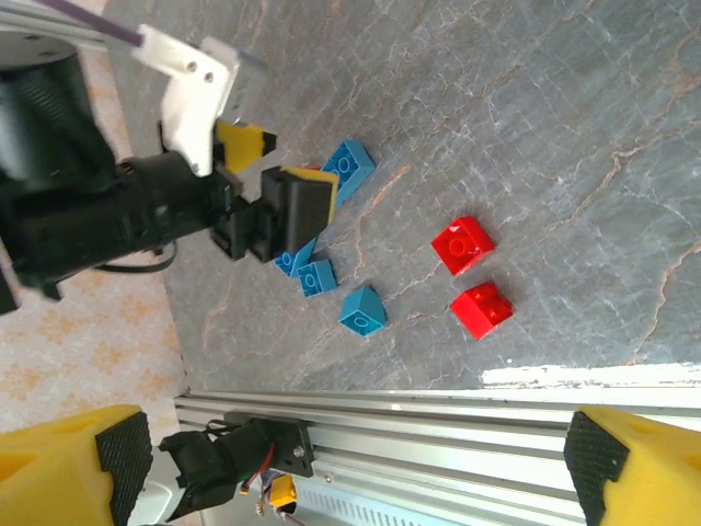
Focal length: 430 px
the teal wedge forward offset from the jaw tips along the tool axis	0.26 m
